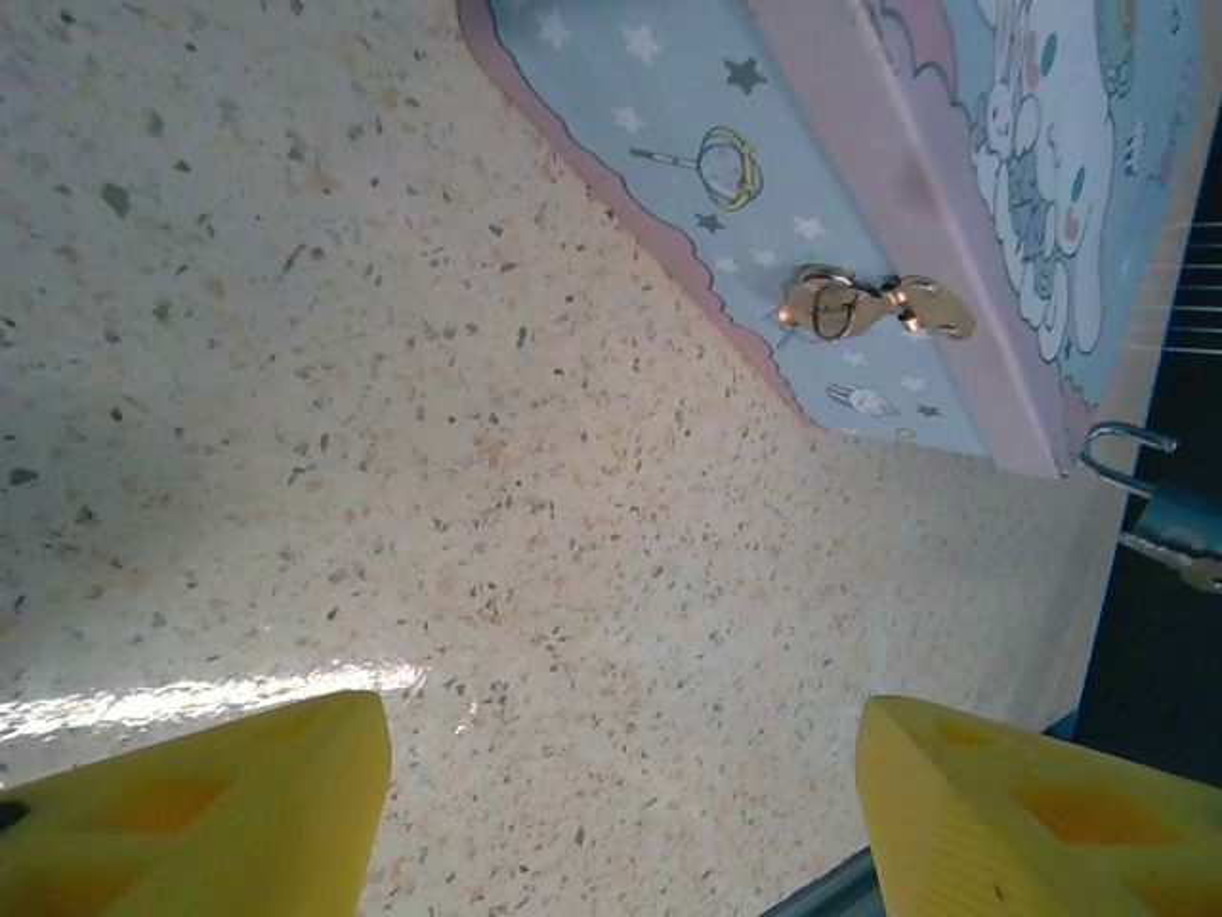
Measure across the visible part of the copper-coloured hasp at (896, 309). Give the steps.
Actual span ≈ 3.7 cm
Edge pixels: (784, 301), (975, 316)
Apparent span = √((975 - 784)² + (316 - 301)²) = 192 px
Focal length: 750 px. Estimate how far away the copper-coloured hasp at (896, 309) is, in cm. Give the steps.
Depth = focal length · actual span / apparent span = 750 · 3.7 / 192 = 14.5 cm
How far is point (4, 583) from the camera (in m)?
0.101
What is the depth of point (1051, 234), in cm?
15.1
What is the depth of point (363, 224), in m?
0.127
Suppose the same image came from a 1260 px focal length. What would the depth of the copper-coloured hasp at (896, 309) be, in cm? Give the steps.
Depth = focal length · actual span / apparent span = 1260 · 3.7 / 192 = 24.3 cm
